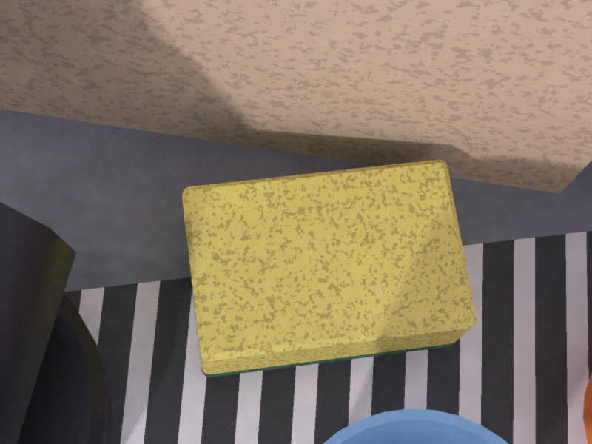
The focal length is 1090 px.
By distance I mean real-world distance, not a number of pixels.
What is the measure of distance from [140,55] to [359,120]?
0.271 feet

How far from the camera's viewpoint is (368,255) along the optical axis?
38.1cm

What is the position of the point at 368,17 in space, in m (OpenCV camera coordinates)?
(0.021, -0.060, 0.318)

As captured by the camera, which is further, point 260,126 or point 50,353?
point 260,126

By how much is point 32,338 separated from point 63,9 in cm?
10.7

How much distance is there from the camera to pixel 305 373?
0.41 m

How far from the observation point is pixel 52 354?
36.8 cm

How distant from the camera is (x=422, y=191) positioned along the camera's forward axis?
390 millimetres

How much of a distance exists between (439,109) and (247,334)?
0.10 m

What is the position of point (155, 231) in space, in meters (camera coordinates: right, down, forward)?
(-0.054, 0.004, 0.419)

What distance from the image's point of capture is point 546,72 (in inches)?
13.24

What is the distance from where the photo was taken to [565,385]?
0.41 m

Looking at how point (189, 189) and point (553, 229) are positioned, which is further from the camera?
point (553, 229)

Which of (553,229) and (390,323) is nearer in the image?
(390,323)

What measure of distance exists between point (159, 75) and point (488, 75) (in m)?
0.11

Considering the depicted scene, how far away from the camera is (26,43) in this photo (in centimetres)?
36.7

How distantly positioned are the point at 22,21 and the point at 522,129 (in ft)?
0.57

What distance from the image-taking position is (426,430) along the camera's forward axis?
317mm

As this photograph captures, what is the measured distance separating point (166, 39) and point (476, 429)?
156 millimetres

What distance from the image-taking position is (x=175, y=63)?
367 millimetres

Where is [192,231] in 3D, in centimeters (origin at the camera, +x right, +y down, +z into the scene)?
(-3.6, 0.3, 37.9)
